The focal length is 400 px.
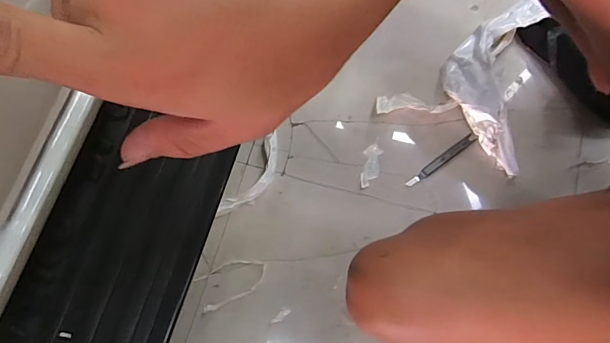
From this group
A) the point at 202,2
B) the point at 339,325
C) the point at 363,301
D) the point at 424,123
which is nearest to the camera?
the point at 202,2

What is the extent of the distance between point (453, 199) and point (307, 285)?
1.019ft

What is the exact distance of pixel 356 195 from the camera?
74.0 centimetres

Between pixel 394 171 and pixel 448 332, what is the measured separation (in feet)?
1.284

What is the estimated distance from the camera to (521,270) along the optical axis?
1.283 ft

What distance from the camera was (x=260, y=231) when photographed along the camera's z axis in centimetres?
73.3

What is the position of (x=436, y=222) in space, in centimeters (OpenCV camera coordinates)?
(15.3, 5.8, 46.0)

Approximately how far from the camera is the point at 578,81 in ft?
2.496

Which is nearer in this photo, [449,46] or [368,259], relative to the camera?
[368,259]

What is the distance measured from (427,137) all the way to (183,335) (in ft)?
1.877

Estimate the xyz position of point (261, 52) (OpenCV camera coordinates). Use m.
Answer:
(-0.015, -0.041, 0.138)

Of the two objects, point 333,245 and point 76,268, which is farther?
point 333,245

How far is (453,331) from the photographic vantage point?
0.396 m

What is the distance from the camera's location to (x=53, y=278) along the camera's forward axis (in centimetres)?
34.1

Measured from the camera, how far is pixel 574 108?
75.9cm

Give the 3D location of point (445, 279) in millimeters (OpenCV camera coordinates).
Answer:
(142, 109, 403)

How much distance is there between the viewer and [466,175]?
0.742 m

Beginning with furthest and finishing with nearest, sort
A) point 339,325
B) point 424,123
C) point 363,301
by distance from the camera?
point 424,123, point 339,325, point 363,301

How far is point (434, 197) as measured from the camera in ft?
2.416

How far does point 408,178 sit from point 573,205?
0.316 metres

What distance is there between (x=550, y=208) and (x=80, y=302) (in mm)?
492

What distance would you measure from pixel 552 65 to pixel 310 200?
53.4 cm

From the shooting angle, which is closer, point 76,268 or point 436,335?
point 76,268
